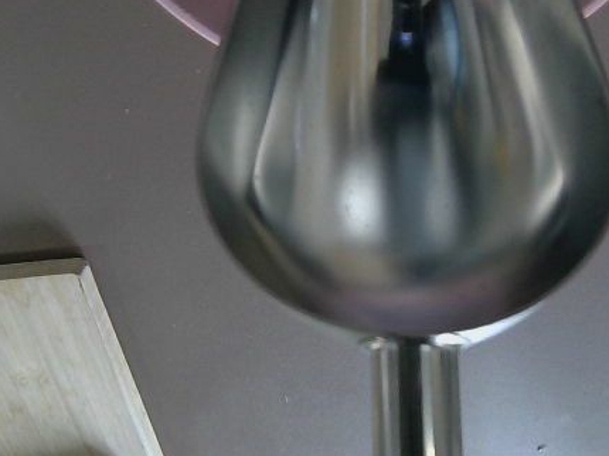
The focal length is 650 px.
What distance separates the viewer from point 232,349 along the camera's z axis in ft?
1.33

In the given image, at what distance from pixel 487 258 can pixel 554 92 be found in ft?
0.12

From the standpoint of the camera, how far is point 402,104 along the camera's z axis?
0.376ft

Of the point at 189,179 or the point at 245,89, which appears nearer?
the point at 245,89

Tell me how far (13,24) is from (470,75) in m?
0.25

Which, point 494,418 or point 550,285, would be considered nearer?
point 550,285

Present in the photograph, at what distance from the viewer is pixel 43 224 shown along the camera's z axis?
35.9 cm

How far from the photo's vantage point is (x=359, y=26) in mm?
118

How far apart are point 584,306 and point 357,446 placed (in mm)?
185

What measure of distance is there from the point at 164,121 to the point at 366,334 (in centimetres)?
24.3

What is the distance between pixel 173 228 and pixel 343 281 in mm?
259

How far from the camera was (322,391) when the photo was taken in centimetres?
42.8

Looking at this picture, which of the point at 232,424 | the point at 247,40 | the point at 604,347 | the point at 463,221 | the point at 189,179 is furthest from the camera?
the point at 232,424

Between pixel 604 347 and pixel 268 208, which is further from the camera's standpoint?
pixel 604 347

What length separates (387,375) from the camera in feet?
0.33

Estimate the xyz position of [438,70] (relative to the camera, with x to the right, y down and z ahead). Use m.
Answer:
(0.024, -0.028, 0.116)

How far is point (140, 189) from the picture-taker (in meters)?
0.35

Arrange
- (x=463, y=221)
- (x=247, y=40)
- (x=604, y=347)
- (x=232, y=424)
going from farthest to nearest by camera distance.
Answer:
(x=232, y=424) → (x=604, y=347) → (x=247, y=40) → (x=463, y=221)

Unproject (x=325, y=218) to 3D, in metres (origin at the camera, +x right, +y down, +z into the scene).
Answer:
(0.004, -0.002, 0.116)

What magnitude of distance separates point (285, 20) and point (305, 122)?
0.02m

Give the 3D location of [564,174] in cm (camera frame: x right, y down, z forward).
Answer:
(4.9, -1.0, 12.0)

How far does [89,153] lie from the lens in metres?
0.34

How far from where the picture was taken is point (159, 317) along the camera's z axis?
0.39 metres
